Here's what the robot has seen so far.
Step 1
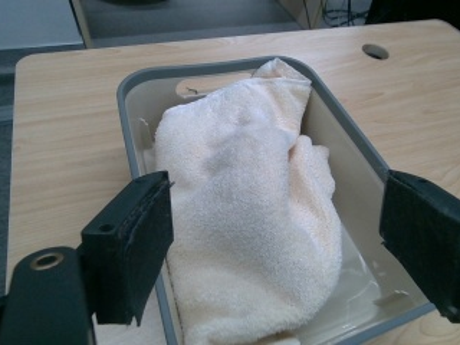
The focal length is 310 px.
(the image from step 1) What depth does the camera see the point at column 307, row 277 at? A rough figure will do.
0.19 m.
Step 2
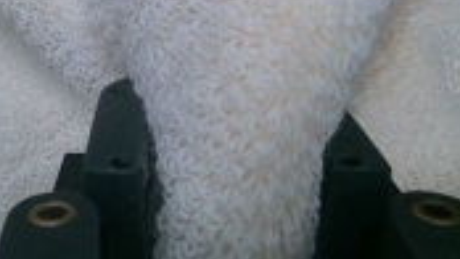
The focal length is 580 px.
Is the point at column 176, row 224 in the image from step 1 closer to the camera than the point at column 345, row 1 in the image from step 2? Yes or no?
No.
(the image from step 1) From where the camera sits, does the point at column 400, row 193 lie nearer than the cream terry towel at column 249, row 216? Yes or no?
Yes.
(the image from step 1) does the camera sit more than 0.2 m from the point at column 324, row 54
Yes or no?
Yes.
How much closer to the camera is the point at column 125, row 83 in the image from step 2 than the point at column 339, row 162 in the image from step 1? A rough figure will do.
0.19 m.
